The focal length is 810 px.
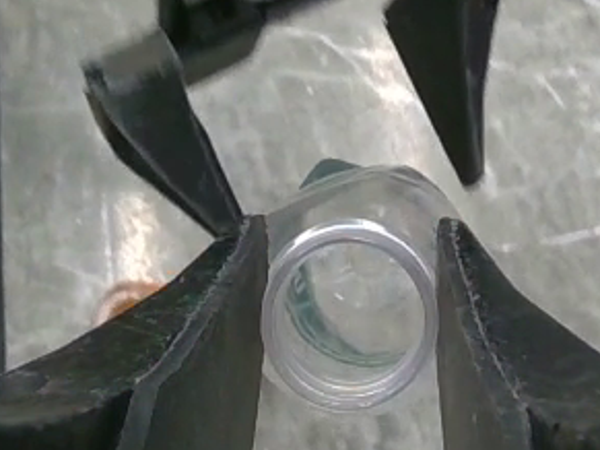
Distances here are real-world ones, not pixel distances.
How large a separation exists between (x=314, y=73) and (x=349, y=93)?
2.8 cm

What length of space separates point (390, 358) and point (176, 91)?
0.100 m

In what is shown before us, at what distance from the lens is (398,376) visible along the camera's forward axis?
0.474 ft

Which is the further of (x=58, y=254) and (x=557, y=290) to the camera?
(x=58, y=254)

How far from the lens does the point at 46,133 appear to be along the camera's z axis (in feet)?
1.784

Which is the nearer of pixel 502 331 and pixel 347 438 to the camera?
pixel 502 331

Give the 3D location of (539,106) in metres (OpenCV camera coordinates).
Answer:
(0.158, -0.078, 0.519)

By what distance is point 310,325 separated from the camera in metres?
0.147

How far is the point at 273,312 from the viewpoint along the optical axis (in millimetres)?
146

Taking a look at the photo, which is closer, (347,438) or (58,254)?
(347,438)

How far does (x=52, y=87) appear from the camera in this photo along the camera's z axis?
55.1cm

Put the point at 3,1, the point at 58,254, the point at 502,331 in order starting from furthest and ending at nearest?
1. the point at 3,1
2. the point at 58,254
3. the point at 502,331

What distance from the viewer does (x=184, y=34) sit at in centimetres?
24.7

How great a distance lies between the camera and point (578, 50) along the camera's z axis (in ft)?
1.723

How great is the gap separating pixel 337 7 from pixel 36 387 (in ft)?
1.635

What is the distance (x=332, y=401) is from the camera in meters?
0.143

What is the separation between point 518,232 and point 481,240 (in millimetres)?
24

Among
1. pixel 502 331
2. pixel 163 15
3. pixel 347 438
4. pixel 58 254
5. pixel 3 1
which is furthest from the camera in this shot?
pixel 3 1

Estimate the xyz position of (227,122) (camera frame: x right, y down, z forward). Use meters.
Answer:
(-0.047, -0.067, 0.535)

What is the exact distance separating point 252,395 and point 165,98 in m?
0.103

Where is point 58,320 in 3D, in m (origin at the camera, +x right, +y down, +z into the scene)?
(-0.145, 0.057, 0.516)

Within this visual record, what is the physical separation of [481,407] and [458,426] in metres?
0.023

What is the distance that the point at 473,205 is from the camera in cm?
50.9
